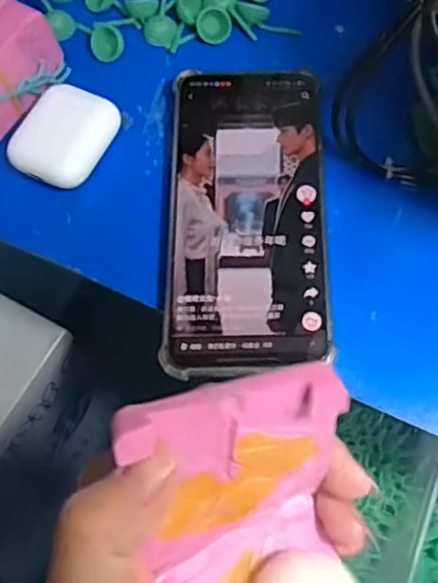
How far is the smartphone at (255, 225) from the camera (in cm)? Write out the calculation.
Edge pixels: (245, 73), (245, 374)
Real size across the line of sight ≈ 14.8 cm
Size in pixels = 374 - 73 = 301 px
Focal length ≈ 650 px
Depth = focal length · real size / size in pixels = 650 · 14.8 / 301 = 32.0 cm
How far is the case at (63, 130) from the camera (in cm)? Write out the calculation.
Edge pixels: (93, 93), (35, 179)
Real size across the line of sight ≈ 5.2 cm
Size in pixels = √((93 - 35)² + (179 - 93)²) = 104 px
Depth = focal length · real size / size in pixels = 650 · 5.2 / 104 = 32.5 cm
